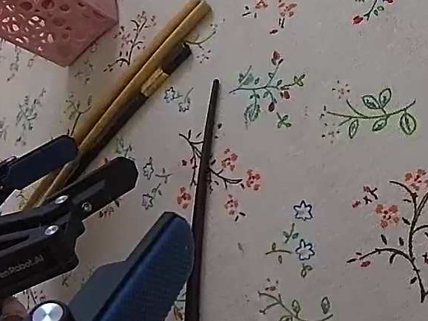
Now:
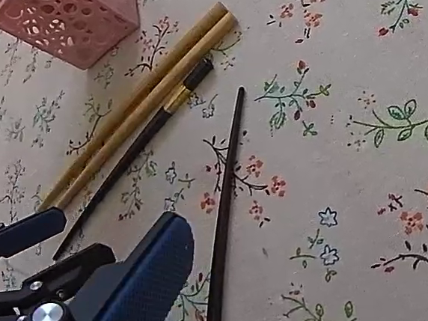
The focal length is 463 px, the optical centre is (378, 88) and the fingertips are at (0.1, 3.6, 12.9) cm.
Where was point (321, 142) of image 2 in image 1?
[295, 134]
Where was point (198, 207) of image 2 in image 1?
[175, 202]
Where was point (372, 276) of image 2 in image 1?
[348, 271]
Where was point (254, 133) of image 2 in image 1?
[229, 125]
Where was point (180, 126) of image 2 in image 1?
[157, 121]
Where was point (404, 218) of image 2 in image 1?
[379, 211]
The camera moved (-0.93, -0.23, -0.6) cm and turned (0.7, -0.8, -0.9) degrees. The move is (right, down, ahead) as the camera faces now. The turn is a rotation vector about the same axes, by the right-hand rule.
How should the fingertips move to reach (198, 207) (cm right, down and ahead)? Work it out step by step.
Match in image 1: (175, 202)
Lens distortion: too large to triangulate
Depth ≈ 23.9 cm
Right of the camera ≈ -10.1 cm
Down from the camera ≈ 6.7 cm
From the fingertips = (right, down, depth) − fingertips = (-10.1, 6.7, 23.9) − (0.1, 3.6, 12.9) = (-10.2, 3.1, 11.0) cm
Is that point where the fingertips would close? no
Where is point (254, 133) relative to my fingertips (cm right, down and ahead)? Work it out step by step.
Match in image 1: (229, 125)
Lens distortion: too large to triangulate
Depth ≈ 24.3 cm
Right of the camera ≈ -6.7 cm
Down from the camera ≈ 2.4 cm
From the fingertips = (right, down, depth) − fingertips = (-6.7, 2.4, 24.3) − (0.1, 3.6, 12.9) = (-6.8, -1.2, 11.4) cm
Is that point where the fingertips would close? no
